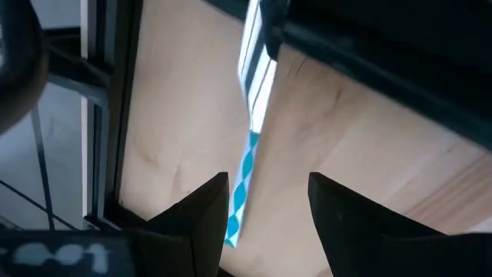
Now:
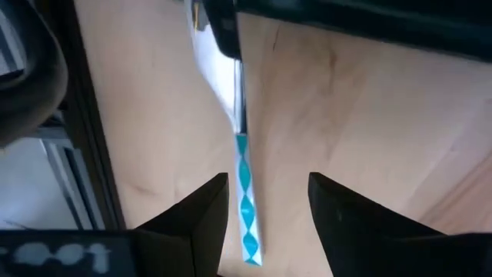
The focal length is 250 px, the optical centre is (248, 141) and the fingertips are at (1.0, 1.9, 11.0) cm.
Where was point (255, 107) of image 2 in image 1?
[270, 114]
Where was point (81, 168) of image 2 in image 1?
[104, 128]
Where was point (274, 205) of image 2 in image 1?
[262, 195]
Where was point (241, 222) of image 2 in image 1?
[231, 205]
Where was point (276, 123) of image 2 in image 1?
[282, 129]
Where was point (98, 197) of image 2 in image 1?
[108, 156]
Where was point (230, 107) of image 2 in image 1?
[249, 108]
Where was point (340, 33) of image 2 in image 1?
[351, 78]
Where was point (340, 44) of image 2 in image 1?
[347, 84]
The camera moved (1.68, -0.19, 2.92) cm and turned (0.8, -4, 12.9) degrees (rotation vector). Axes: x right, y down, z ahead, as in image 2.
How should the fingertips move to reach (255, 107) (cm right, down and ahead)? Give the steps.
Same point in image 1: (270, 114)
Lens distortion: small
Corrected for the turn = (270, 114) rotated by (-0.8, 4, -12.9) degrees = (281, 111)
Shift in x = 281 - 255 = 26 px
Pixels from centre = 281 - 248 = 33 px
Depth = (focal length * move right - pixels from centre * move ahead) / shift = (250 * 1.68 - 33 * 2.92) / 26 = (420 - 96.36) / 26 = 323.64 / 26 = 12.4 cm
Right of the camera = (x - centre x) * depth / focal length = (255 - 248) * 12.4 / 250 = 0.3 cm
Down from the camera = (y - centre y) * depth / focal length = (107 - 141) * 12.4 / 250 = -1.7 cm
From the fingertips = (right, down, depth) - fingertips = (0.3, -1.7, 12.4) - (1.0, 1.9, 11.0) = (-0.7, -3.6, 1.4) cm
Between the fingers? no
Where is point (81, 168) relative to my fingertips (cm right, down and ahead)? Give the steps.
Same point in image 1: (104, 128)
Lens distortion: small
Corrected for the turn = (104, 128) rotated by (-0.8, 4, -12.9) degrees = (127, 161)
Shift in x = 127 - 81 = 46 px
Pixels from centre = 127 - 248 = -121 px
Depth = (focal length * move right - pixels from centre * move ahead) / shift = (250 * 1.68 - (-121) * 2.92) / 46 = (420 - (-353.32)) / 46 = 773.32 / 46 = 16.8 cm
Right of the camera = (x - centre x) * depth / focal length = (81 - 248) * 16.8 / 250 = -11.2 cm
Down from the camera = (y - centre y) * depth / focal length = (168 - 141) * 16.8 / 250 = 1.8 cm
From the fingertips = (right, down, depth) - fingertips = (-11.2, 1.8, 16.8) - (1.0, 1.9, 11.0) = (-12.2, -0.1, 5.8) cm
Between the fingers? no
